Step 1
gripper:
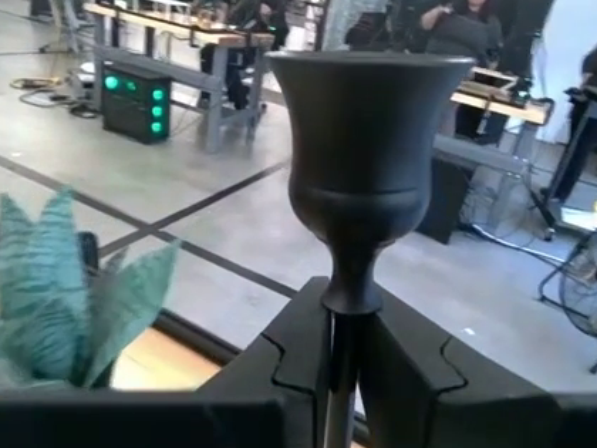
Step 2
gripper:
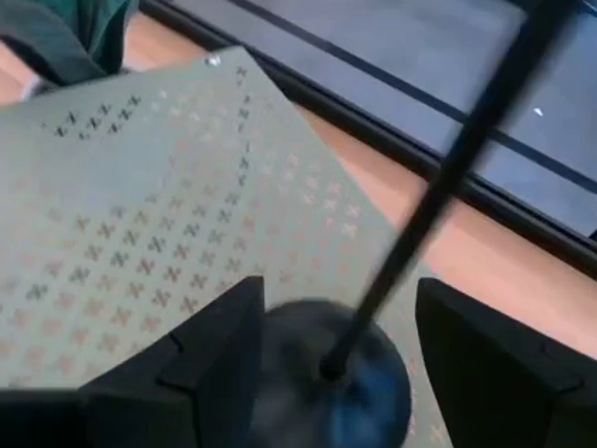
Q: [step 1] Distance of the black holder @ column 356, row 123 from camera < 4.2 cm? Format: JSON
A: {"result": false}
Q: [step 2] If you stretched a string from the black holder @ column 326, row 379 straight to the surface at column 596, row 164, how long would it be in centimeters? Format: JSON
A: {"result_cm": 198}
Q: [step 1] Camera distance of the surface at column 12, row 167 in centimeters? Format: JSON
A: {"result_cm": 266}
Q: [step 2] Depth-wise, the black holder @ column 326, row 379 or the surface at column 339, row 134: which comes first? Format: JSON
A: {"result": "black holder @ column 326, row 379"}
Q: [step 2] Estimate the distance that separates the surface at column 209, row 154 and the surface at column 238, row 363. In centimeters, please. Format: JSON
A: {"result_cm": 16}
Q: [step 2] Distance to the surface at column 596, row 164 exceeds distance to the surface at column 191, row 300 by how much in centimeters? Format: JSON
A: {"result_cm": 157}
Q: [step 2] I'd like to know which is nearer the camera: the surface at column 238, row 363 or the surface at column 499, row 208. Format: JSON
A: {"result": "surface at column 238, row 363"}
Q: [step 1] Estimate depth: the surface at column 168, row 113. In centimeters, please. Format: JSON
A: {"result_cm": 340}
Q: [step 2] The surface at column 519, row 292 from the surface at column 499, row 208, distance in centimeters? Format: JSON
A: {"result_cm": 8}
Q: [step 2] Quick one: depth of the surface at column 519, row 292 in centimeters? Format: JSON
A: {"result_cm": 37}
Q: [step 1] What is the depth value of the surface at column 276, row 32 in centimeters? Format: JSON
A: {"result_cm": 372}
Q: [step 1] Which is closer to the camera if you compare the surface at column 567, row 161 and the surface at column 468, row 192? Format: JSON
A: {"result": "surface at column 468, row 192"}
